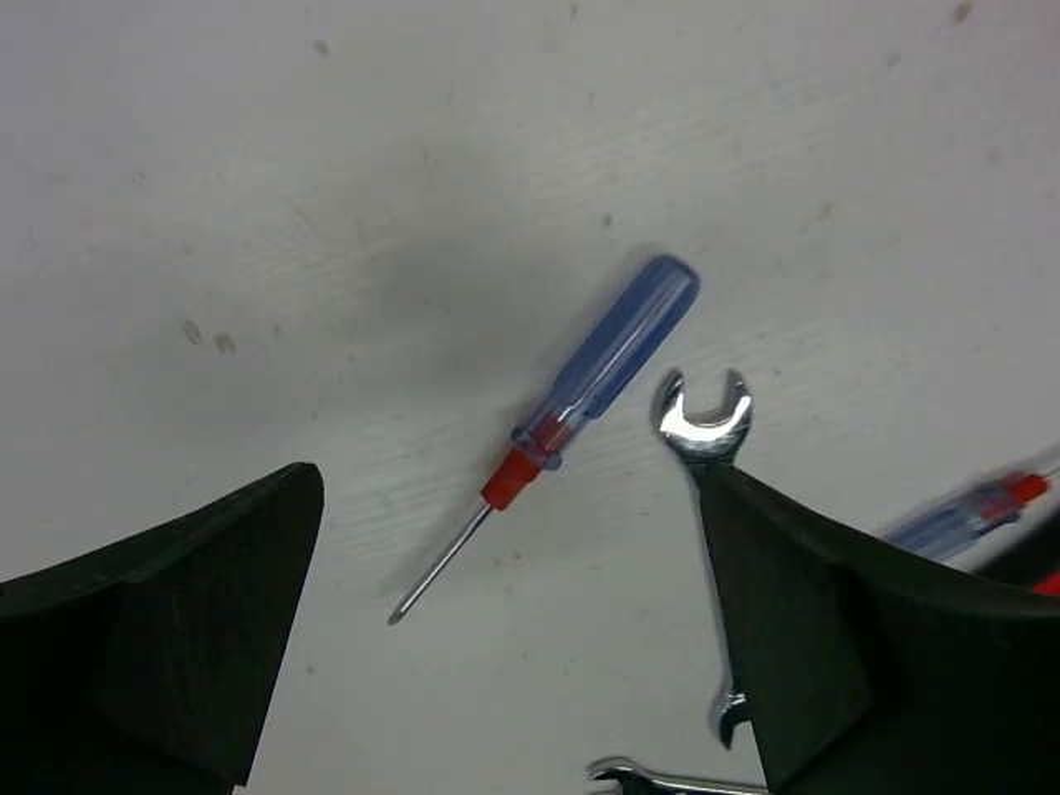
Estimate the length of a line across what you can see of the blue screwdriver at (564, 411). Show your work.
Actual size: about 16.1 cm
Opposite edges: (390, 625), (684, 265)
Size in the image = sqrt((684 - 390)^2 + (625 - 265)^2) = 465 px
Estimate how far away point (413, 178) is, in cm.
18.8
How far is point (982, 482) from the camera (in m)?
0.23
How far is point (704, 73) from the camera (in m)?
0.18
